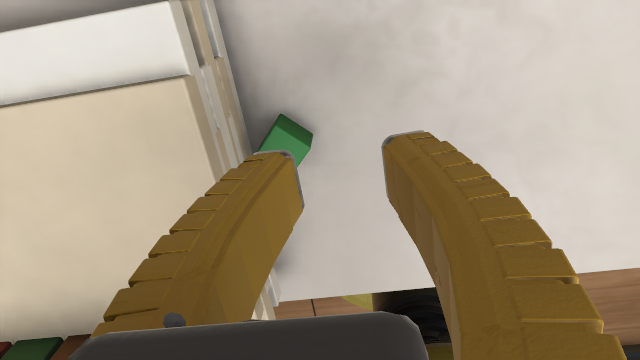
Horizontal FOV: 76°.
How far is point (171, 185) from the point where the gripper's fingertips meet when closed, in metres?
0.138

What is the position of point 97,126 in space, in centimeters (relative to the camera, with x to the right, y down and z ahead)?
(-13.3, -3.2, 24.7)

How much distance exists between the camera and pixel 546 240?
8.8 centimetres

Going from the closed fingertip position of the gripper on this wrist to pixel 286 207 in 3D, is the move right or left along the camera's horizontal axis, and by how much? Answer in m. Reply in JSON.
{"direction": "left", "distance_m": 0.022}

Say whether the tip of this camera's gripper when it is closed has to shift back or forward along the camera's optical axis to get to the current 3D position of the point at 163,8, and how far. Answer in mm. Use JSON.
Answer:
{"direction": "forward", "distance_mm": 57}

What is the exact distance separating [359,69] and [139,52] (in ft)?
0.539

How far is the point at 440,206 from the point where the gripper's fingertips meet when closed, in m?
0.063

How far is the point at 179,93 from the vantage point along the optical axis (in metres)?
0.235

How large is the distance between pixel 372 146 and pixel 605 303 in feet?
4.579

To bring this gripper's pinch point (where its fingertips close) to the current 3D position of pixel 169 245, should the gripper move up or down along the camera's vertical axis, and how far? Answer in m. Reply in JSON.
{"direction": "down", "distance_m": 0.019}

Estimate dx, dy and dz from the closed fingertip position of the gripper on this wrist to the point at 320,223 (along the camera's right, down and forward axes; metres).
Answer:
(-0.008, 0.043, 0.224)

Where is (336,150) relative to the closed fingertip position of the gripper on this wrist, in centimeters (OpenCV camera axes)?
(0.6, -2.5, 19.1)

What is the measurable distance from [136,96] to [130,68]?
0.061 feet

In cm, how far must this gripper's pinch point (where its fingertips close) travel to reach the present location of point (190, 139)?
11.9

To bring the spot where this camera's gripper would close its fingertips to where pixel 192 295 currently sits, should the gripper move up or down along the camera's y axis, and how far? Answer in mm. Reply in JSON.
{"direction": "down", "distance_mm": 27}

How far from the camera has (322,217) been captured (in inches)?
15.35

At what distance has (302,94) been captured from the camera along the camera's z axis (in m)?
0.340

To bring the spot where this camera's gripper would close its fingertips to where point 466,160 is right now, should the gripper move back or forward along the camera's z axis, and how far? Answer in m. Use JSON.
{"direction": "back", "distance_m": 0.041}

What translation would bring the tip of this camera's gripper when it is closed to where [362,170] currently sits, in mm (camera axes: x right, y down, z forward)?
(29, -7, 198)

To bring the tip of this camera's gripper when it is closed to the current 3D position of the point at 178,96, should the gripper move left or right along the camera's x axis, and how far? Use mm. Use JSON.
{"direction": "left", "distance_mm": 90}
